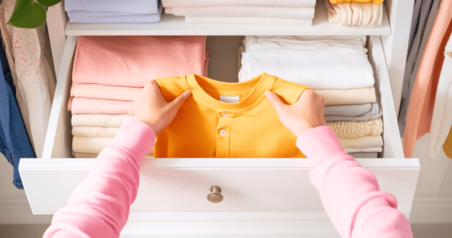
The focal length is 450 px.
> How long is the open drawer @ x=195, y=177 from one end to the other? Roughly is fine. Say it as you would aloud.
seventy-five centimetres
> How big is the folded white towel @ x=243, y=11 along its longest side? Roughly is fine. Say it as you would aloud.
thirty-one centimetres
> length the stack of folded clothes @ x=326, y=80 please
Roughly is fine. Say it as you would aloud.
thirty-five centimetres
